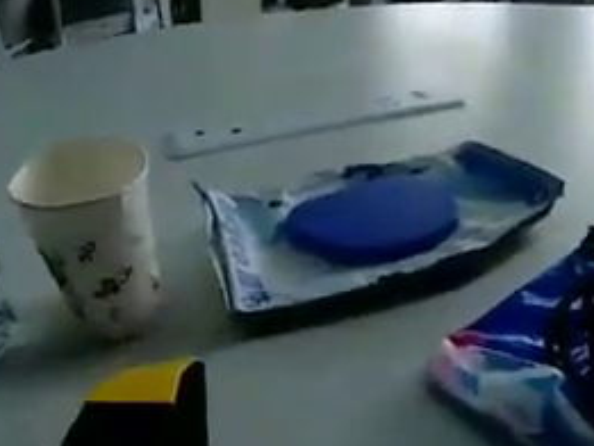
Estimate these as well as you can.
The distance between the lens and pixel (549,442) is 147 mm.
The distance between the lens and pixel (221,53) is 662 mm.
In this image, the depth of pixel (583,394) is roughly 148 mm.
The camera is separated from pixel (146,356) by 222 mm.
